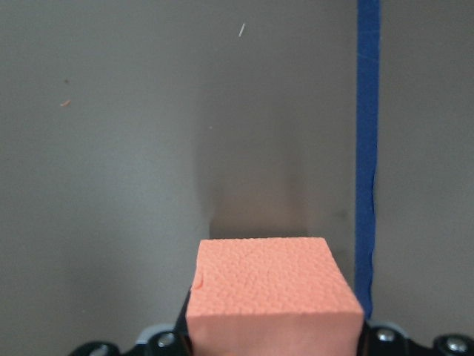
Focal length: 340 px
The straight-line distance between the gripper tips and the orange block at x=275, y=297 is 4.5 centimeters.
